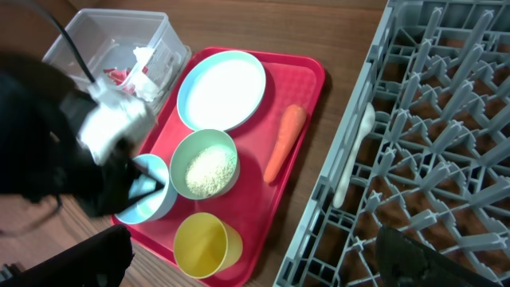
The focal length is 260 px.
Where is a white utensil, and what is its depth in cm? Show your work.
Position in the image: (369, 115)
Endpoints: (336, 207), (372, 107)
Span in the image = sqrt((372 - 336)**2 + (207 - 107)**2) = 106 px
Real span ~ 14.8 cm
Depth = focal length * real span / span in the image = 260 * 14.8 / 106 = 36.3 cm
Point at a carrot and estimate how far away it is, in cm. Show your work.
Position in the image: (295, 114)
Endpoints: (267, 183), (298, 106)
Span in the image = sqrt((298 - 267)**2 + (183 - 106)**2) = 83 px
Real span ~ 12.8 cm
Depth = focal length * real span / span in the image = 260 * 12.8 / 83 = 40.1 cm
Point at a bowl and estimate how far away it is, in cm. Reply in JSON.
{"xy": [204, 139], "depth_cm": 44.3}
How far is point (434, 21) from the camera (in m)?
0.340
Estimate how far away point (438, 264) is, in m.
0.065
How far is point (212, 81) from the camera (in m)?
0.528
